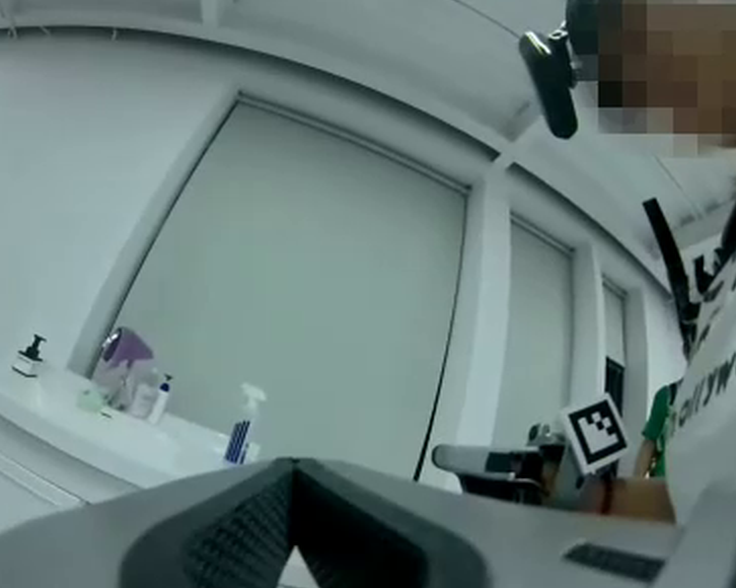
(1) What's the camera depth reading for the surface at (317, 268)? Use metres.
Solution: Approx. 1.45 metres.
(2) Is the surface at (453, 211) nearer the camera than the surface at (128, 402), or is it the reverse?
Solution: The surface at (128, 402).
(3) Please report the distance between the lens and the surface at (215, 355). Use metres.
Solution: Approx. 1.15 metres.
(4) How far away does the surface at (244, 191) sit from the point where this was shot? Use metres.
Solution: Approx. 1.43 metres.
(5) Is it the surface at (76, 199) or the surface at (432, 185) that's closer to the camera?
Solution: The surface at (76, 199).
(6) Estimate, in the real 3D scene, the distance from the surface at (215, 355) to the surface at (244, 191). Use metres.
Solution: Approx. 0.84 metres.
